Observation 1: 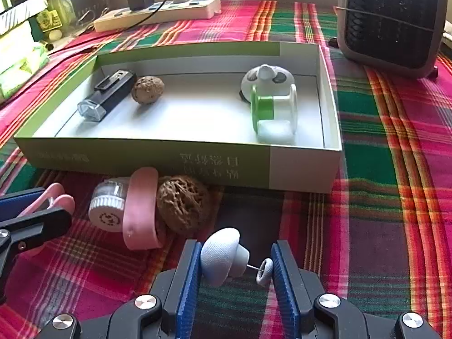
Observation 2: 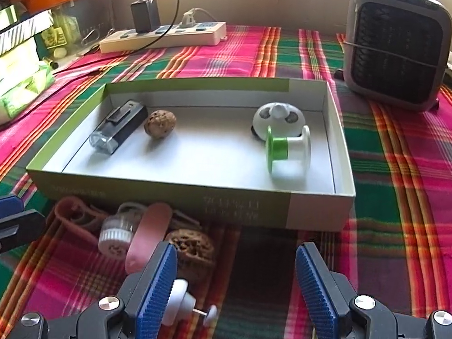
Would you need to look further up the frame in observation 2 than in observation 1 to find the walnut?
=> yes
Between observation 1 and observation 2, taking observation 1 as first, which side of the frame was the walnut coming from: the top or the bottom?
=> the bottom
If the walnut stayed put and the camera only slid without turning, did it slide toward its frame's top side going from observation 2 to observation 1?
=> yes
